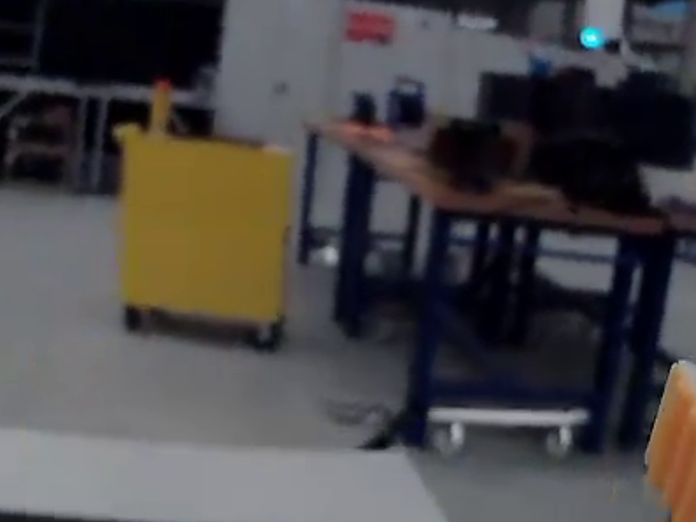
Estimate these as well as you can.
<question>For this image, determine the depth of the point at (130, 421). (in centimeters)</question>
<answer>314.3cm</answer>
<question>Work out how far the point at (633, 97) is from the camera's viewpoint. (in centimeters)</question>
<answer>329.3cm</answer>
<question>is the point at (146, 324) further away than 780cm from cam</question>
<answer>No</answer>
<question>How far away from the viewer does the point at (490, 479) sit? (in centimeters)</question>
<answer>303.8cm</answer>
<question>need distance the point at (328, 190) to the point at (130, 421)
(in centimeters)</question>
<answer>329.9cm</answer>
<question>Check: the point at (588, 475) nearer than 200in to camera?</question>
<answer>Yes</answer>
